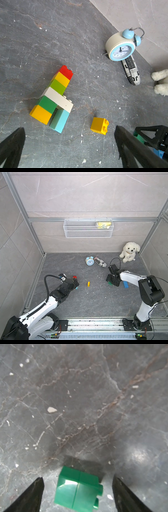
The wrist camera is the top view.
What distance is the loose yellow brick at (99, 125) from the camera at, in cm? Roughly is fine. Estimated at 23 cm.
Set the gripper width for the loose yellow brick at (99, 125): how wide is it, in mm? Somewhere near 39 mm.
